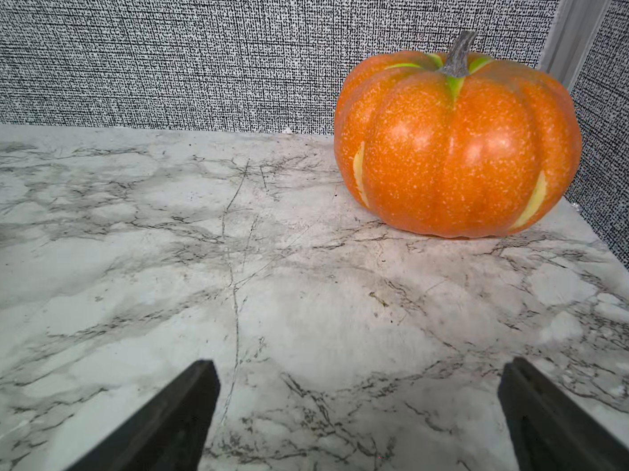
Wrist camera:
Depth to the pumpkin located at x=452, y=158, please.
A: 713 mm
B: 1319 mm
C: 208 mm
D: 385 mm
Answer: C
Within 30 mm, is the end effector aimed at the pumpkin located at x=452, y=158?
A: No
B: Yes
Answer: A
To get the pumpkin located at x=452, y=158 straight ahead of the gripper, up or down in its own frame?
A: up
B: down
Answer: A
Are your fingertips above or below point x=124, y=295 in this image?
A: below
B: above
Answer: A
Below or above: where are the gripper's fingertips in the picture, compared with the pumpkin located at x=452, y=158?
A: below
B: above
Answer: A
